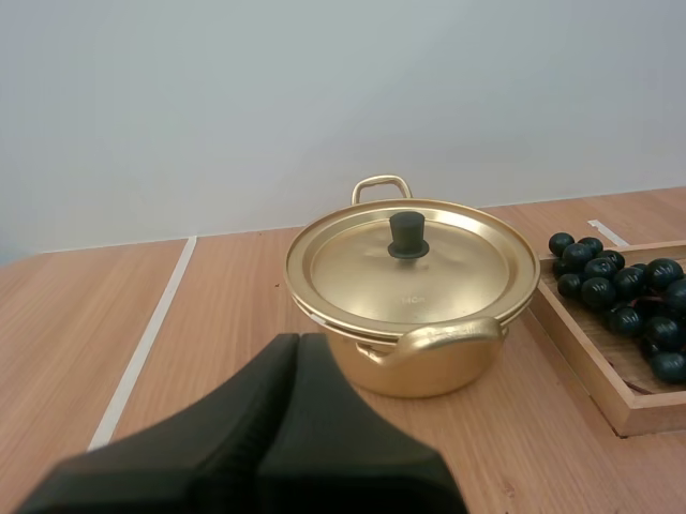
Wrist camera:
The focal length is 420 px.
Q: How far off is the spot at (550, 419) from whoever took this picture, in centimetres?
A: 25.3
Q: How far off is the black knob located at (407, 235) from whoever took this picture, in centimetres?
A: 27.1
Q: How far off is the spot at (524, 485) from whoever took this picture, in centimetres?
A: 22.0
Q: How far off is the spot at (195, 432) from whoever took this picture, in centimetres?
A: 6.6
